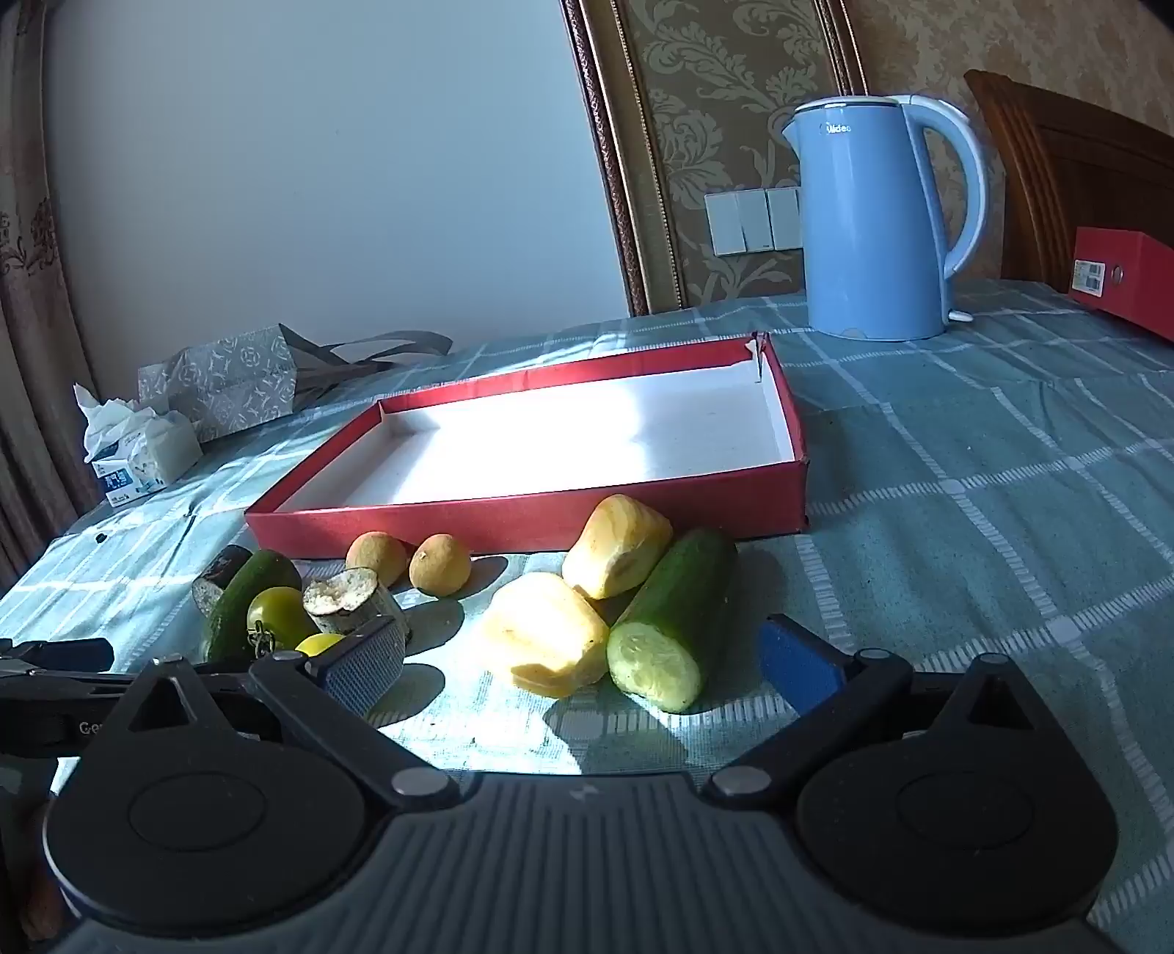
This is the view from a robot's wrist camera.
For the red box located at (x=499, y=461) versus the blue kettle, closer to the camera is the red box.
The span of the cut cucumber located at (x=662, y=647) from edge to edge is 1.1 inches.
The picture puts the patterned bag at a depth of 23.5 inches.
